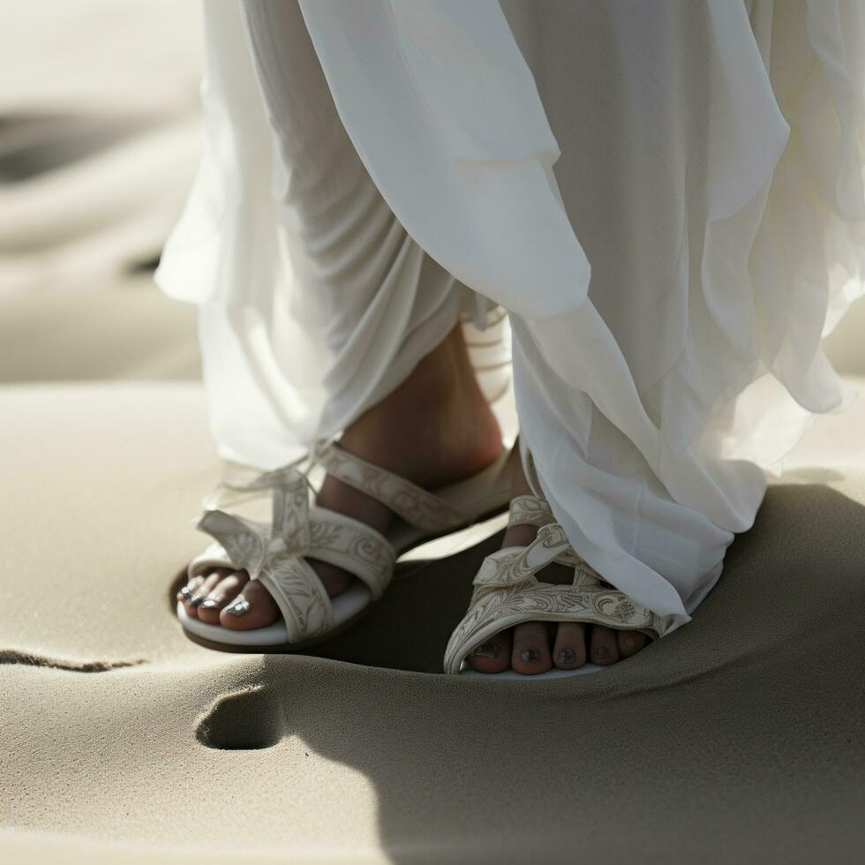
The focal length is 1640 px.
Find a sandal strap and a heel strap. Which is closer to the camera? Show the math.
Sandal strap: pixel (541, 598), depth: about 76.2 cm
Heel strap: pixel (390, 491), depth: about 87.7 cm
Depths: 76.2 < 87.7
Answer: sandal strap
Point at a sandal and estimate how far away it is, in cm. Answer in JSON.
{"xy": [331, 545], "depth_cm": 83.5}
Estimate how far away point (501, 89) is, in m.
0.67
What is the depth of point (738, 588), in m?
0.76
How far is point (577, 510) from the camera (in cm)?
74.8
